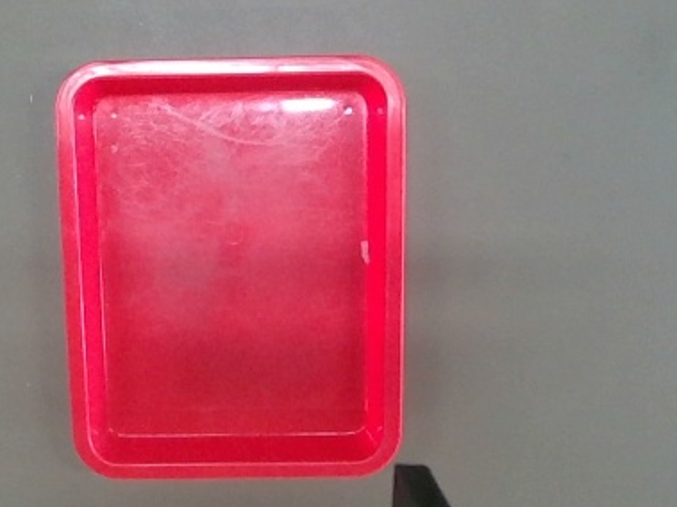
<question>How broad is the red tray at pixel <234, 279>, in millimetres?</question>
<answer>267 mm</answer>
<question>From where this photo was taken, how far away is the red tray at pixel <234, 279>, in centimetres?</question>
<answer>57.1 cm</answer>
